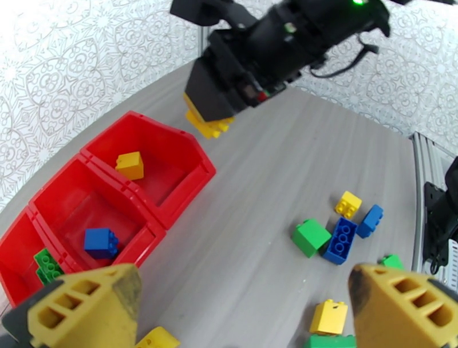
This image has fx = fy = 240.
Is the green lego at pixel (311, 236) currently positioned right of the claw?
Yes.

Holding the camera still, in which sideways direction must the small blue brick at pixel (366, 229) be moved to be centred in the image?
Left.

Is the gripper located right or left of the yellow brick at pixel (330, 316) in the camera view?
Left.

